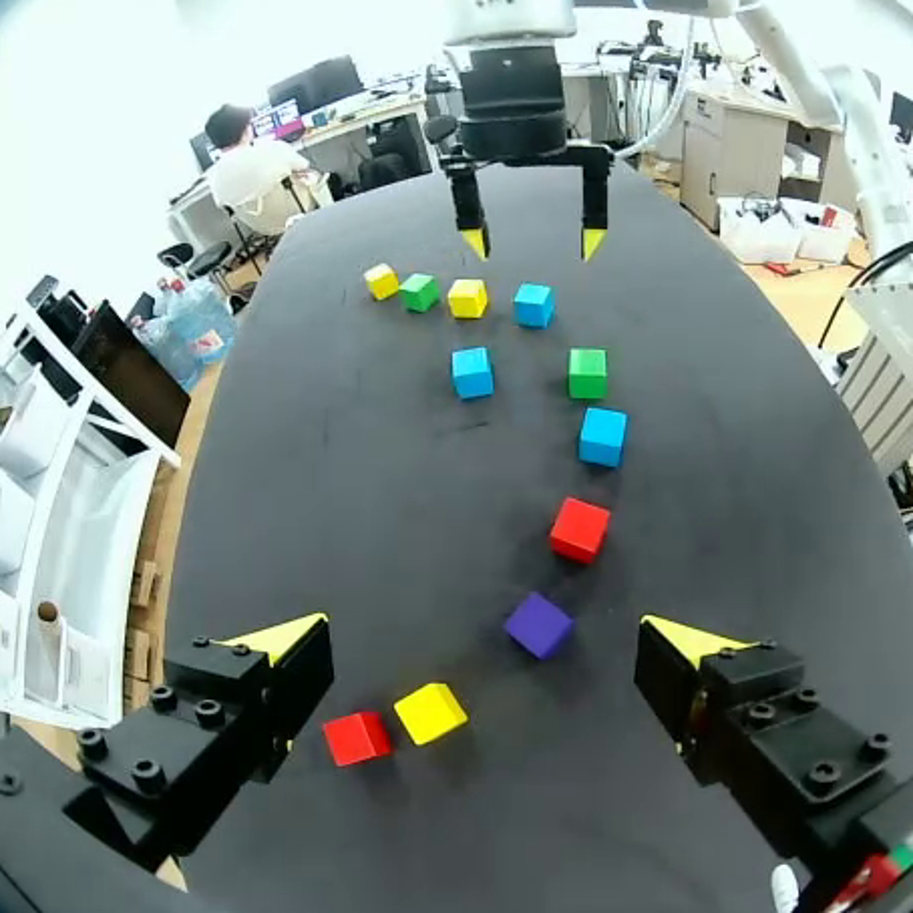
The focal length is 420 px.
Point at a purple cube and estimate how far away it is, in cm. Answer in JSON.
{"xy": [539, 628], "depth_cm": 23.4}
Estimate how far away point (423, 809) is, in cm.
20.8
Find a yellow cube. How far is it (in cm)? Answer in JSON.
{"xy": [429, 710], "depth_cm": 21.9}
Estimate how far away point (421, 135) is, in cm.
190.1
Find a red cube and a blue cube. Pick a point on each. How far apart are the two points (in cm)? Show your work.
Red cube: pixel (580, 523), depth ~ 26.4 cm
Blue cube: pixel (604, 429), depth ~ 29.7 cm
Gap across the image ~ 6.9 cm
Depth gap = 29.7 - 26.4 = 3.3 cm
Total distance = sqrt(gap across the image**2 + depth gap**2) = sqrt(6.9**2 + 3.3**2) = 7.6 cm
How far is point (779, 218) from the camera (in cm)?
137.1
